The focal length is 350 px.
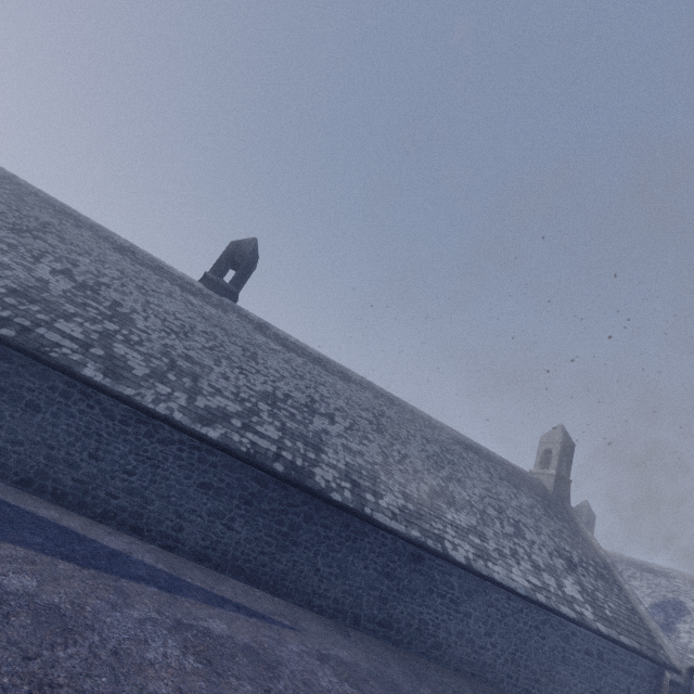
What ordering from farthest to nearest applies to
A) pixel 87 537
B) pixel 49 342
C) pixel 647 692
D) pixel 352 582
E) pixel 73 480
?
pixel 647 692, pixel 352 582, pixel 49 342, pixel 73 480, pixel 87 537

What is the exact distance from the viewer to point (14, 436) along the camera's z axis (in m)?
8.52

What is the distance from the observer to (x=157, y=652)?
5066mm

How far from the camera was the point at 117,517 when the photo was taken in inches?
347

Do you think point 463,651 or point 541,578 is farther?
point 541,578

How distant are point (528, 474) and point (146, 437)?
68.7 ft

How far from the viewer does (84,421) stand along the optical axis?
29.8ft

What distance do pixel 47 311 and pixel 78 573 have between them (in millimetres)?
7719

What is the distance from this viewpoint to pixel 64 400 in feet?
29.6

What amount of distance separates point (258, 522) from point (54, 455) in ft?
17.8

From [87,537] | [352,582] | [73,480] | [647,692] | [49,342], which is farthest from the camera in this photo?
[647,692]

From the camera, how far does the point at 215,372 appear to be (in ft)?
41.0

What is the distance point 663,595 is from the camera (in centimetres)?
2472

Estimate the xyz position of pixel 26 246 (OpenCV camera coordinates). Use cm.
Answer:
(-1124, -352, 1217)

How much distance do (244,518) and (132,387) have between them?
4849 mm

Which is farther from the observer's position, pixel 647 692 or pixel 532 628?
pixel 647 692

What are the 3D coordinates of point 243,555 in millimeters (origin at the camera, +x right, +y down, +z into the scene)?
(-2854, 5752, 9562)

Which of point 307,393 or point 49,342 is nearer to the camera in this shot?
point 49,342

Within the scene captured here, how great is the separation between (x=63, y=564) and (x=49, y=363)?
17.0ft

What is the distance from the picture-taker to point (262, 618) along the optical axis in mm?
7852

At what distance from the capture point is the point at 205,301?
16.7 m

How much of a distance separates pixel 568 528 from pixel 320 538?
15081 millimetres

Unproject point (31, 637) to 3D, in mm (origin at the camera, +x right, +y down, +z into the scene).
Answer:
(-3851, 3546, 4242)
